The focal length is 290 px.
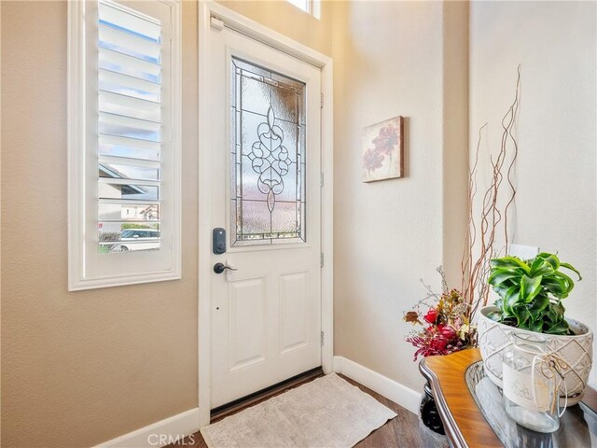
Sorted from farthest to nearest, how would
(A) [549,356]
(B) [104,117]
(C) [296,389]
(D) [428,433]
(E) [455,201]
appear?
(C) [296,389] → (E) [455,201] → (B) [104,117] → (D) [428,433] → (A) [549,356]

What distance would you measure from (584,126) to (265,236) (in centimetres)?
163

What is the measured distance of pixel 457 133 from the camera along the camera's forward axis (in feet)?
5.38

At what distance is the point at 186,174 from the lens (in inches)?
61.8

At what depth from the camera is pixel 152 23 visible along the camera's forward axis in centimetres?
145

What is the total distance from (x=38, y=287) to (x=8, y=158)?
0.54 m

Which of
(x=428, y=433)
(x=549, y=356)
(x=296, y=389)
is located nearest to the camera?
(x=549, y=356)

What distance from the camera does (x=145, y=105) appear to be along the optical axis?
1445mm

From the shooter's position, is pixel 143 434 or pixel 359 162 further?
pixel 359 162

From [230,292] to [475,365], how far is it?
132 centimetres

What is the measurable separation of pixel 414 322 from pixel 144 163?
151 cm

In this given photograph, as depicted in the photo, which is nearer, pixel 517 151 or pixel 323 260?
pixel 517 151

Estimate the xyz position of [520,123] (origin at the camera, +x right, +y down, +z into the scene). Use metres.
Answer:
(1.07, -0.48, 1.39)

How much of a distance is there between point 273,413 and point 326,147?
1808mm

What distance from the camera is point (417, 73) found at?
1.71 m

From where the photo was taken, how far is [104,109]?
1.34 meters

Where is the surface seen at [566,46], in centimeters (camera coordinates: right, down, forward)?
(112, -75, 121)

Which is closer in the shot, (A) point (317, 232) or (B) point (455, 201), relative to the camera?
(B) point (455, 201)

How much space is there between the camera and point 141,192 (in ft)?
4.70

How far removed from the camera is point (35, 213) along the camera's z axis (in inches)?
47.4

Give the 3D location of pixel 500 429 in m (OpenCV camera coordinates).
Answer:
(0.44, 0.45, 0.63)

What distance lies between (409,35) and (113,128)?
68.8 inches

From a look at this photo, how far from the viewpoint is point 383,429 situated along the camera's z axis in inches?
62.6
